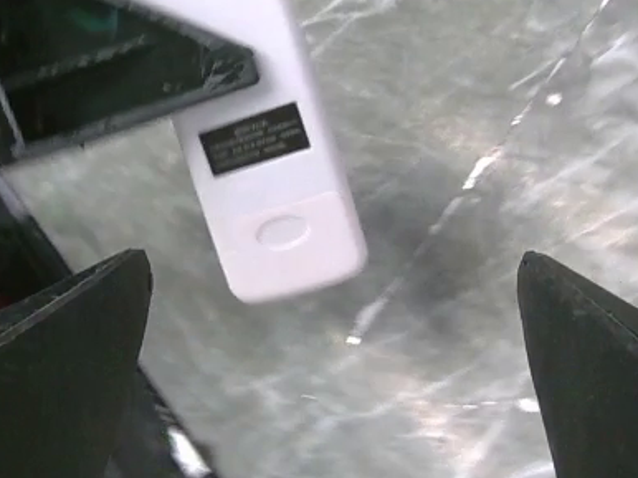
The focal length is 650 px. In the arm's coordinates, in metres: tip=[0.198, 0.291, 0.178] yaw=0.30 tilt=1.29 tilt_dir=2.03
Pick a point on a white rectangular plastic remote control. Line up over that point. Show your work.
White rectangular plastic remote control: at (266, 169)
Going straight down, the gripper lands at: (532, 350)
Offset right in the image: about -0.057 m
Offset up in the image: about 0.053 m
Image right, in the arm's axes = (cos(yaw), sin(yaw)) = (cos(0.30), sin(0.30)) = (0.955, 0.296)
Image up, in the arm's axes = (-sin(yaw), cos(yaw)) = (-0.296, 0.955)
Move = offset right * image right + offset up * image up = -0.057 * (0.955, 0.296) + 0.053 * (-0.296, 0.955) = (-0.070, 0.034) m
New position = tip + move = (0.198, 0.291) + (-0.070, 0.034) = (0.128, 0.325) m
Length of the move = sqrt((-0.070)^2 + 0.034^2) = 0.078 m
Lined up before moving (within 0.02 m)? 0.078 >= 0.02, so no
